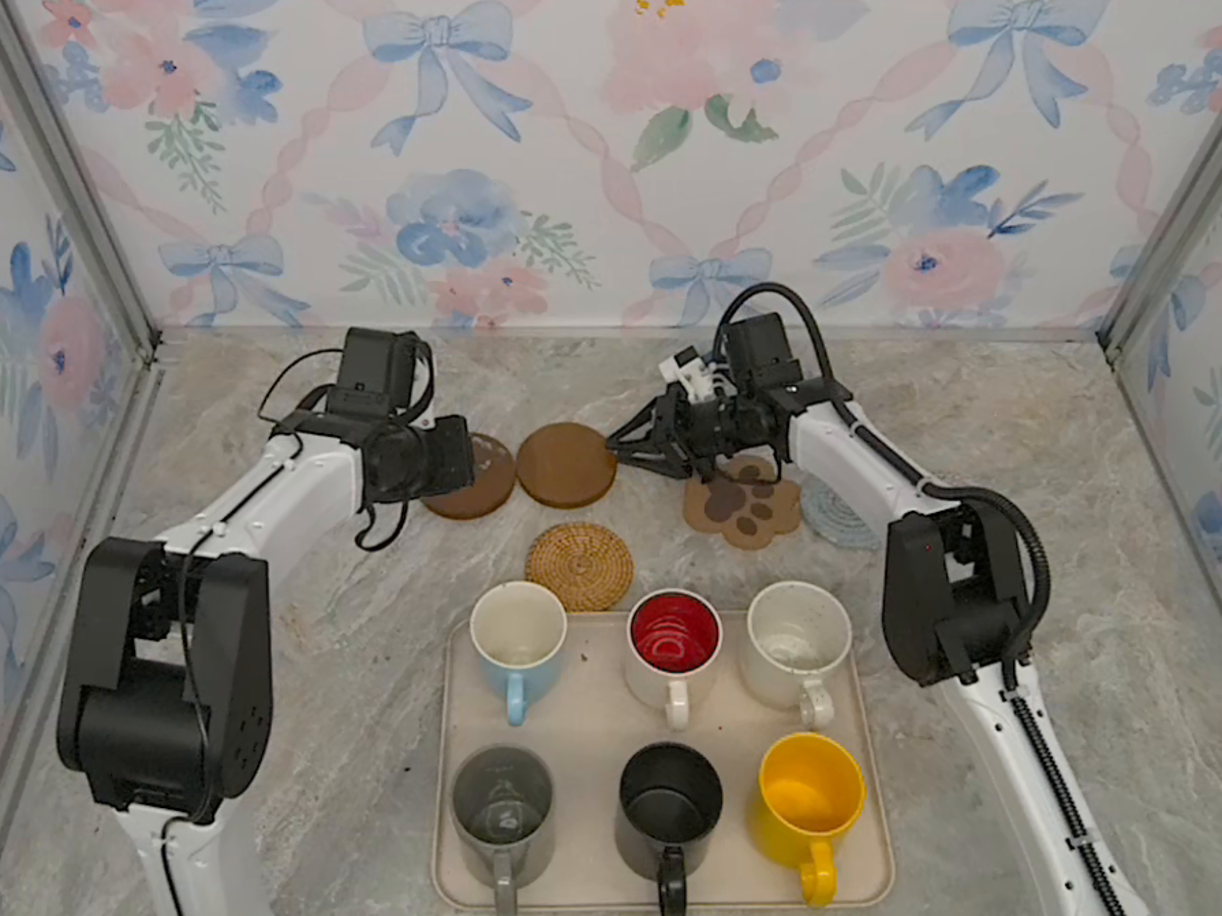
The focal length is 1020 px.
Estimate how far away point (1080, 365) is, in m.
1.206
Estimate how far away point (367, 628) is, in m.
0.985
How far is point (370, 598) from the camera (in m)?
1.005
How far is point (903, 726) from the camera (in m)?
0.921
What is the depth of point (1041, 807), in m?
0.704
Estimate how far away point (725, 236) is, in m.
1.162
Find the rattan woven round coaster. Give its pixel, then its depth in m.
(587, 567), 1.022 m
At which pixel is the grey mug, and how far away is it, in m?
(504, 804), 0.842 m
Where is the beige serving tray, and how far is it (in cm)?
(589, 718), 93.0 cm
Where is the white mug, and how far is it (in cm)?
(799, 631), 93.5 cm
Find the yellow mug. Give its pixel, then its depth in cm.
(811, 786), 85.9 cm
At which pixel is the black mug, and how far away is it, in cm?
(666, 814), 86.6 cm
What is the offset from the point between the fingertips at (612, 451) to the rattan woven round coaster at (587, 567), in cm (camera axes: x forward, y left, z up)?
-8.7, 2.8, -11.5
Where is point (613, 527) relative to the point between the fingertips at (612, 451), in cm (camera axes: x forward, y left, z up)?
-5.2, 0.1, -7.9
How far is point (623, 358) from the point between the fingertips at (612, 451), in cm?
15.0
